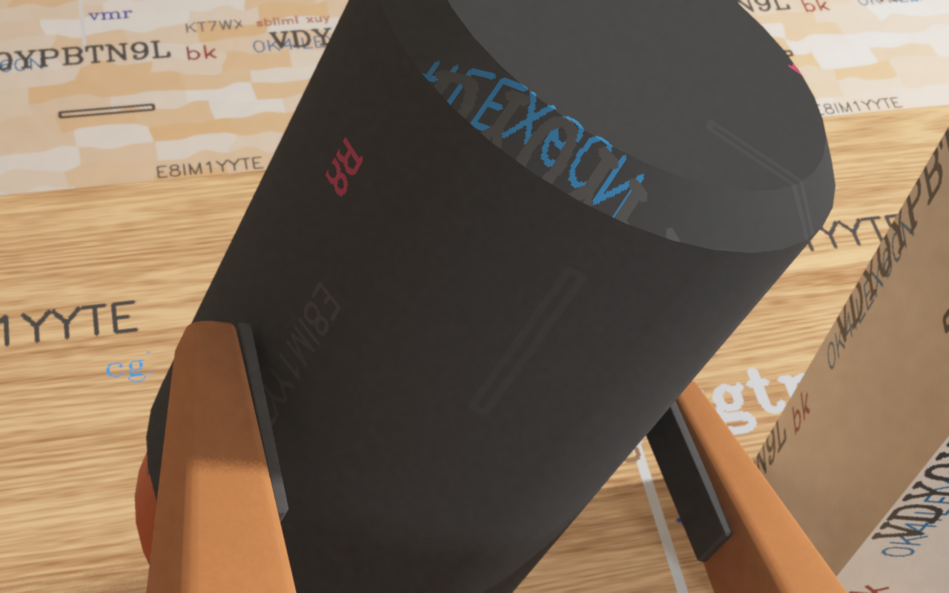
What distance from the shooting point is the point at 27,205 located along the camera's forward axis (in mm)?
482

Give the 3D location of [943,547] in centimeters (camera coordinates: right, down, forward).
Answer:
(11.8, 6.3, 35.5)

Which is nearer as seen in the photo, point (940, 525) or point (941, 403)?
point (941, 403)

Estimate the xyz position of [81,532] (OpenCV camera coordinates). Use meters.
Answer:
(-0.117, 0.070, 0.417)

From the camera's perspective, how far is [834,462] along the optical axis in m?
0.38

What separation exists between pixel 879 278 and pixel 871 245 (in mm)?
161

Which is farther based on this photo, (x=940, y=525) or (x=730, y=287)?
(x=940, y=525)

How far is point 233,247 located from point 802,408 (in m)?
0.23

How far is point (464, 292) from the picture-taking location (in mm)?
196

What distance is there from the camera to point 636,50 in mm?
207

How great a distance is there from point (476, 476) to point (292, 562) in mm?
40

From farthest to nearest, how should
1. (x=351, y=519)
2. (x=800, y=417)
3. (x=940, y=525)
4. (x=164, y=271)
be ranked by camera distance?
(x=164, y=271)
(x=800, y=417)
(x=940, y=525)
(x=351, y=519)

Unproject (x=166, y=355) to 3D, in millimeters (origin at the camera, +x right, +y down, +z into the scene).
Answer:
(-100, 19, 454)

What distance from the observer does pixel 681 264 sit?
191 mm

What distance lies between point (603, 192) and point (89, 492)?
284 mm

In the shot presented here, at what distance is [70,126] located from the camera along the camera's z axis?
1.30 metres

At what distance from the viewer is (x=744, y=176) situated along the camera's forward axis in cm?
19.5

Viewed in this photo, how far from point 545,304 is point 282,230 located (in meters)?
0.05

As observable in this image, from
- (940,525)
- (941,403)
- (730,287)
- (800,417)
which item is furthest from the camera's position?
(800,417)

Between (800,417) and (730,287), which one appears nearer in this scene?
(730,287)

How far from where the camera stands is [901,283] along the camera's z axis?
344mm

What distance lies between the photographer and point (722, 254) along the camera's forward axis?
0.19 meters
